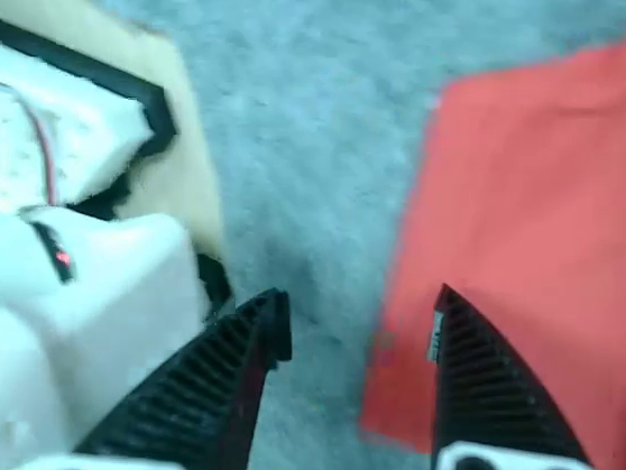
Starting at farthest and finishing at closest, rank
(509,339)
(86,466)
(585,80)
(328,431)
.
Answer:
(328,431), (509,339), (585,80), (86,466)

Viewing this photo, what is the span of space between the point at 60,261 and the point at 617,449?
0.474ft

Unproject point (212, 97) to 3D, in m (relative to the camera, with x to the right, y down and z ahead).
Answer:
(-0.026, -0.036, 0.132)

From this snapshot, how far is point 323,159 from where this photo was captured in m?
0.130

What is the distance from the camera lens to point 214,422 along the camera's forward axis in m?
0.089

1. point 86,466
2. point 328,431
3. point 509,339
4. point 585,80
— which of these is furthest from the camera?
point 328,431

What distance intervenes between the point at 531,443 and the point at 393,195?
0.215 ft

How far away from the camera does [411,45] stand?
11.2cm

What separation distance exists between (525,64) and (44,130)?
11.5cm

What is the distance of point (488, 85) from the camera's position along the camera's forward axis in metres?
0.111

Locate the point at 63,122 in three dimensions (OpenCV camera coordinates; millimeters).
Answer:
(-62, -28, 129)

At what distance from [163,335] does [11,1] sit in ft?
0.334

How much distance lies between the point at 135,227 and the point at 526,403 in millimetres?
89

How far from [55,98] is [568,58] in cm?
11.9

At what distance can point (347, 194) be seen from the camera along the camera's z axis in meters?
0.132

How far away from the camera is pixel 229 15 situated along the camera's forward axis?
0.121 m

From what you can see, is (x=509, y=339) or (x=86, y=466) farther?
(x=509, y=339)

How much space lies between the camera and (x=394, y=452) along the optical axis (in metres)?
0.168

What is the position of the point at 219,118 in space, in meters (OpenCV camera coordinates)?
(-0.025, -0.031, 0.134)

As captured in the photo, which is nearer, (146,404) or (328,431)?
(146,404)

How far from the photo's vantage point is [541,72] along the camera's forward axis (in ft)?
0.350

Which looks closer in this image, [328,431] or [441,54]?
[441,54]

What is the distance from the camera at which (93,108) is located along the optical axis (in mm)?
129
